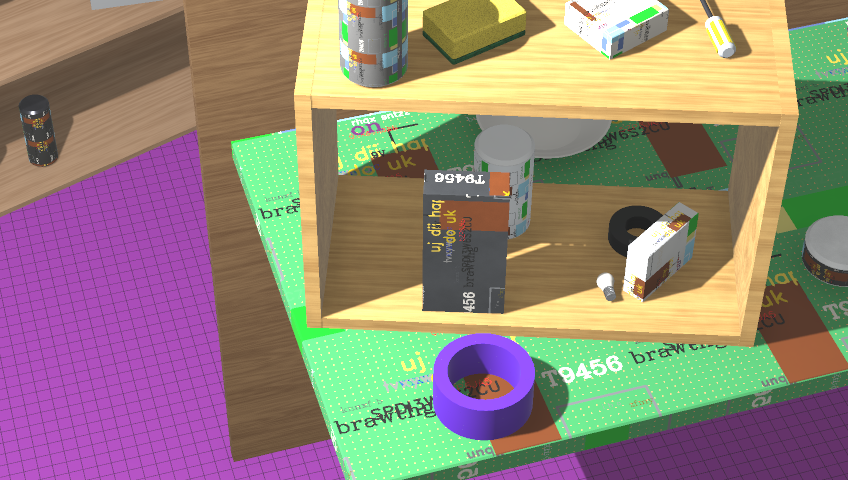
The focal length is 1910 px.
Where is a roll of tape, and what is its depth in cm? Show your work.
Location: (483, 361)
Endpoints: (484, 333), (484, 439)
Size in pixels = 439 - 333 = 106 px
Physical size ≈ 11.4 cm
Distance = focal length × physical size / size in pixels = 1910 × 11.4 / 106 = 205.4 cm
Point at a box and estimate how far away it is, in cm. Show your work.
Location: (465, 241)
Endpoints: (423, 240), (506, 243)
Size in pixels = √((506 - 423)² + (243 - 240)²) = 83 px
Physical size ≈ 8.6 cm
Distance = focal length × physical size / size in pixels = 1910 × 8.6 / 83 = 197.9 cm
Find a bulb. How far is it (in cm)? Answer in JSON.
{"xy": [607, 285], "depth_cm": 207.9}
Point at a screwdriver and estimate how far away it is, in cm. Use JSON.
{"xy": [718, 33], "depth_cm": 187.8}
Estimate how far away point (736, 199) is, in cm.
212.8
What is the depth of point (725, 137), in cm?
229.4
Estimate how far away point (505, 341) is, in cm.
200.0
